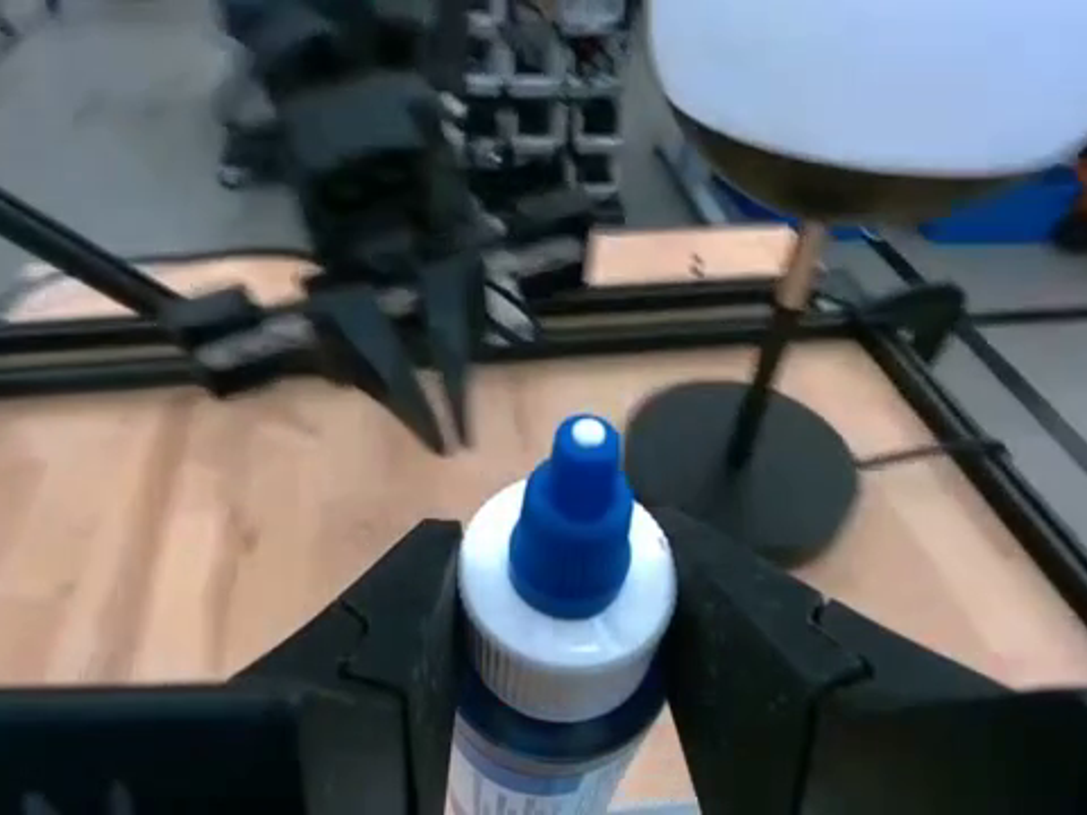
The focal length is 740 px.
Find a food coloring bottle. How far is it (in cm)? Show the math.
Pixel: (565, 564)
Endpoints: (465, 612), (667, 620)
Span in the image = sqrt((667 - 465)^2 + (620 - 612)^2) = 202 px
Actual span ≈ 2.2 cm
Depth = focal length * actual span / span in the image = 740 * 2.2 / 202 = 8.1 cm
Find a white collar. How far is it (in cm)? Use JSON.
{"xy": [553, 664], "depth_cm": 7.6}
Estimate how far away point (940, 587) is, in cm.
43.6
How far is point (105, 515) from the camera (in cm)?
46.9
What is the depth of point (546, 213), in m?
0.318
